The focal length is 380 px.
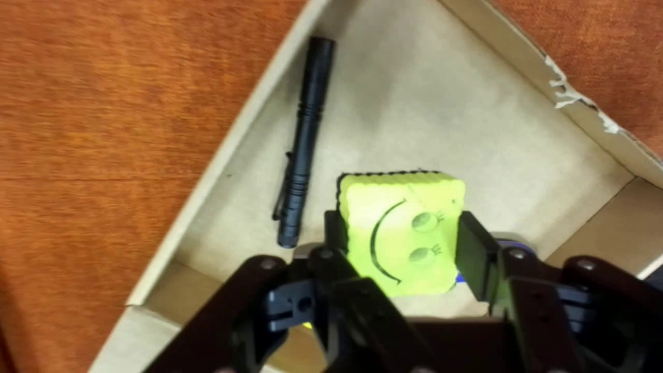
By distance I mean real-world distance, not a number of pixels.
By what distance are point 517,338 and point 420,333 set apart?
21mm

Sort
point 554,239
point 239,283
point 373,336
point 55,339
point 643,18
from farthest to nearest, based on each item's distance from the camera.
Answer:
1. point 55,339
2. point 554,239
3. point 643,18
4. point 239,283
5. point 373,336

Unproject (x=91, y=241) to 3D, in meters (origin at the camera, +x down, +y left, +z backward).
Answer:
(0.038, 0.172, -0.274)

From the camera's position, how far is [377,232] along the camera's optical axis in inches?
6.06

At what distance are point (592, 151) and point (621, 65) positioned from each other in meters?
0.055

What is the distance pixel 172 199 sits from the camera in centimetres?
26.6

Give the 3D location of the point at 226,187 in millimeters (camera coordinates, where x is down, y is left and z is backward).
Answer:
(-1, 71, -258)

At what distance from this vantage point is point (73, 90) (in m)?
0.229

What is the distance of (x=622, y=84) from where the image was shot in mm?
241

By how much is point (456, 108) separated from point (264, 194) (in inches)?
5.44

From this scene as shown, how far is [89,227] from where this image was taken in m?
0.268

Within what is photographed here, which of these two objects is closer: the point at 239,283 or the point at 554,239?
the point at 239,283

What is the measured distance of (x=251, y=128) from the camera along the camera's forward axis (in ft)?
0.791

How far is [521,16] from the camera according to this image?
222 millimetres

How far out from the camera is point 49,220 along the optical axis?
0.867 ft

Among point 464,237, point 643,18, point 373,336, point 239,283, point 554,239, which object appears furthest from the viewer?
point 554,239

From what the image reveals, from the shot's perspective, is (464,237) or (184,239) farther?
(184,239)

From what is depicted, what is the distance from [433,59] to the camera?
0.744 ft

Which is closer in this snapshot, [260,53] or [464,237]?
[464,237]

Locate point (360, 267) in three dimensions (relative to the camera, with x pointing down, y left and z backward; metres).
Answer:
(0.032, -0.012, -0.155)

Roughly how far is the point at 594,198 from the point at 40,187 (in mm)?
376

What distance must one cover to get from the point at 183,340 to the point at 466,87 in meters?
0.210

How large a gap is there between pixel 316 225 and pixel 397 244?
126 mm
